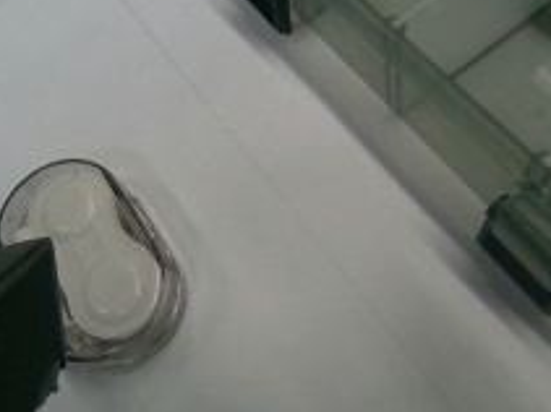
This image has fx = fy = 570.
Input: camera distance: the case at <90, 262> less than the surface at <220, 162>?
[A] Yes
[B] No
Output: A
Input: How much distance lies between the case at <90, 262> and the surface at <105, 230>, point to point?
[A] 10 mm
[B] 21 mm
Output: A
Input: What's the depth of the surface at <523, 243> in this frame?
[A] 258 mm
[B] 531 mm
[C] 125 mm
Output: C
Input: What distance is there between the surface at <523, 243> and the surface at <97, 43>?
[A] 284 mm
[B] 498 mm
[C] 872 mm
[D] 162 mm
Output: D
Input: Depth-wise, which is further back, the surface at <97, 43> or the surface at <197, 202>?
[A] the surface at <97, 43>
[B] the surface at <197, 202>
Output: A
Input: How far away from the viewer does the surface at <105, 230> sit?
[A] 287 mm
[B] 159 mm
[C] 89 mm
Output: B
